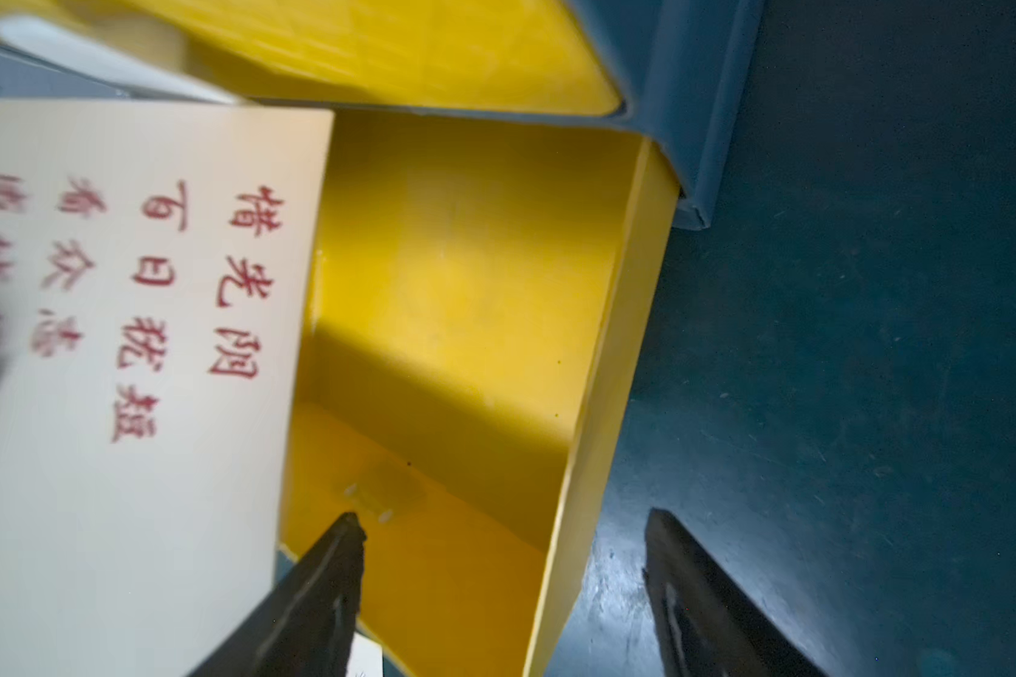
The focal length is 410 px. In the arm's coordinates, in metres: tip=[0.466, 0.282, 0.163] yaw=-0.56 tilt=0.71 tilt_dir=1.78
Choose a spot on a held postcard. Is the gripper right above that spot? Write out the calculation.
Held postcard: at (90, 358)
Where the gripper would land: (635, 414)
Gap right in the image ≈ -0.076 m
Gap up in the image ≈ 0.038 m
Image right, in the arm's axes = (cos(yaw), sin(yaw)) = (cos(-0.56), sin(-0.56)) = (0.847, -0.531)
Image up, in the arm's axes = (-sin(yaw), cos(yaw)) = (0.531, 0.847)
Move = gap right × image right + gap up × image up = -0.076 × (0.847, -0.531) + 0.038 × (0.531, 0.847) = (-0.044, 0.073) m
New position = tip + move = (0.466, 0.282) + (-0.044, 0.073) = (0.422, 0.355) m
Distance to move = √((-0.044)² + 0.073²) = 0.085 m
Lined up (within 0.02 m)? 0.085 ≥ 0.02, so no
